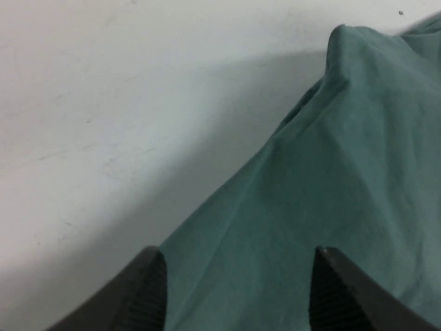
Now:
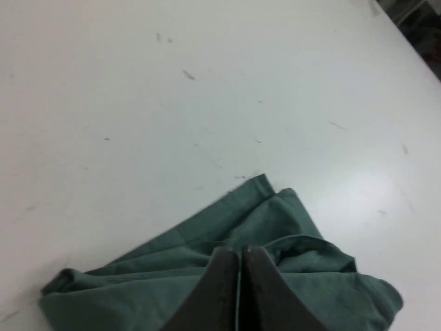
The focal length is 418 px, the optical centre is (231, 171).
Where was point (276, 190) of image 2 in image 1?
out of view
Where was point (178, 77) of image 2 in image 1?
out of view
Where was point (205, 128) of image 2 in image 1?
out of view
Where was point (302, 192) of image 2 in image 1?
out of view
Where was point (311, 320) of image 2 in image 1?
on the gripper
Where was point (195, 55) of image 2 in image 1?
out of view
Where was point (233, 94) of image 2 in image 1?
out of view
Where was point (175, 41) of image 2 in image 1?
out of view
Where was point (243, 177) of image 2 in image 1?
out of view
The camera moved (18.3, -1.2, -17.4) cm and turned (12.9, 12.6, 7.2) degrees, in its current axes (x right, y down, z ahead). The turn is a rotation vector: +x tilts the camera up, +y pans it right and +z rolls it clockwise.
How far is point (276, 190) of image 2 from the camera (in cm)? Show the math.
Match in image 1: out of view, so can't triangulate
Depth by eye ≈ 57.8 cm
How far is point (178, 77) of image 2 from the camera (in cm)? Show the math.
Match in image 1: out of view, so can't triangulate
Depth by eye ≈ 58.7 cm
